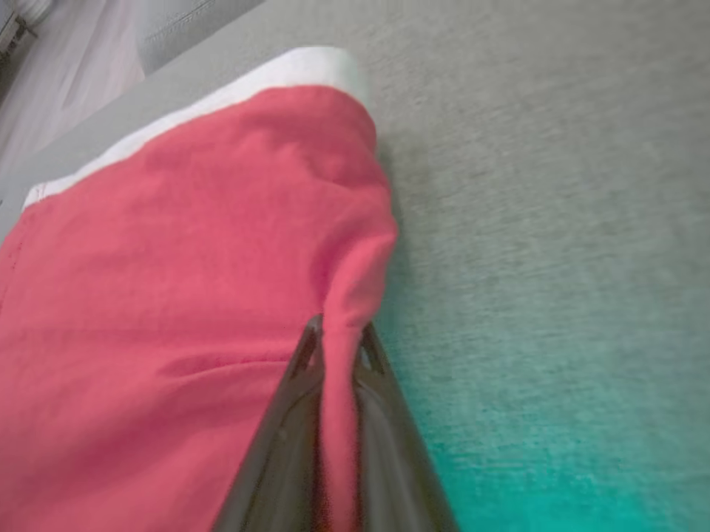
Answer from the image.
Q1. Does the spot at (x=542, y=335) lie farther from the camera than the spot at (x=240, y=60)? Reply YES or NO.
A1. NO

Q2. Is the spot at (x=651, y=296) more than 4cm from where the picture was taken? Reply YES or NO.
A2. YES

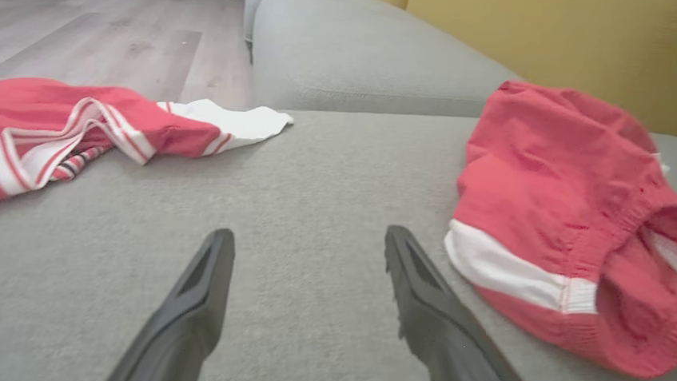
Q3. Does the spot at (x=252, y=14) lie farther from the camera than the spot at (x=90, y=346)? Reply YES or NO.
A3. YES

Q4. Is the spot at (x=575, y=229) more than 63cm from where the picture was taken? Reply YES or NO.
A4. NO

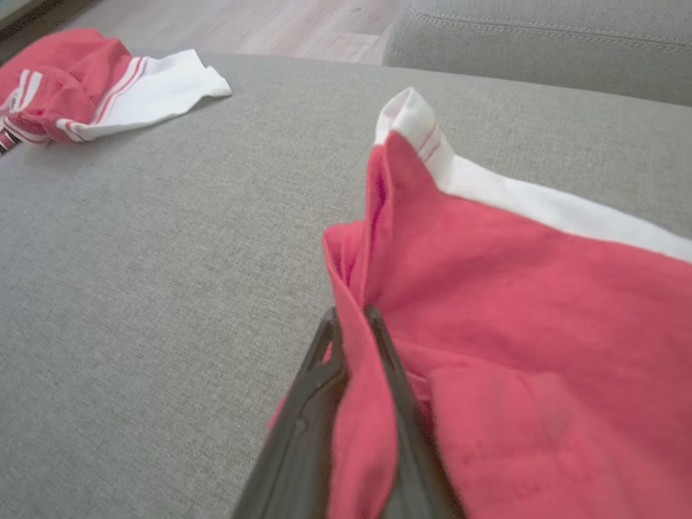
Q5. Does the spot at (x=86, y=234) lie farther from the camera than the spot at (x=228, y=17)? Reply YES or NO.
A5. NO

Q6. Is the spot at (x=153, y=466) more than 9cm from where the picture was taken? Reply YES or NO.
A6. YES

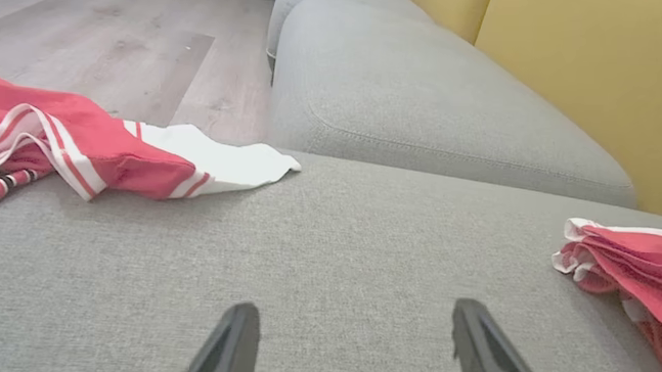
Q7. Does the spot at (x=210, y=39) lie farther from the camera than the spot at (x=543, y=185)? Reply YES or NO.
A7. YES

Q8. Is the spot at (x=254, y=239) more than 20cm from where the picture was taken? Reply YES or NO.
A8. YES

